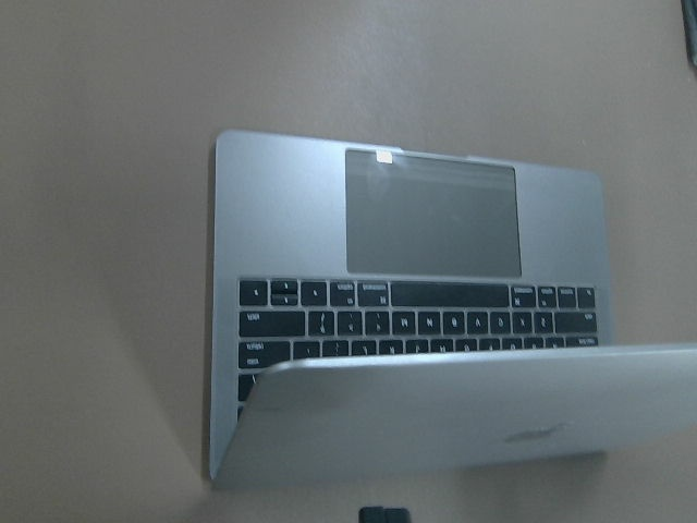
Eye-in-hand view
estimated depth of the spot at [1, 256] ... 271 millimeters
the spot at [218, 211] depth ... 303 millimeters
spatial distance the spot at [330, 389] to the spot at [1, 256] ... 208 millimeters
